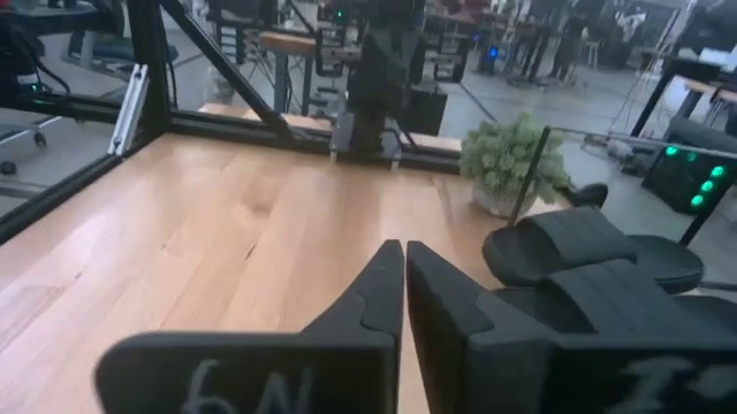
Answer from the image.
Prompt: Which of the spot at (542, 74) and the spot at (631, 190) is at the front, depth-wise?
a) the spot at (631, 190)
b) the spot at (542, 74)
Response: a

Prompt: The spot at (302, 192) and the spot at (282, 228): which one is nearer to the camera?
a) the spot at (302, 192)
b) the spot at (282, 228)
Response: b

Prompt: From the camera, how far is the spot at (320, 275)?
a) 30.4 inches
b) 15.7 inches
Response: b

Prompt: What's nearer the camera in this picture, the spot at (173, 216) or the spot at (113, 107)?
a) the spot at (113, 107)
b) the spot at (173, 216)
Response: b

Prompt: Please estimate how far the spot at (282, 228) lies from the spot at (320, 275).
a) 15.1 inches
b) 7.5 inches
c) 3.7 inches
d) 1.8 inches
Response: c

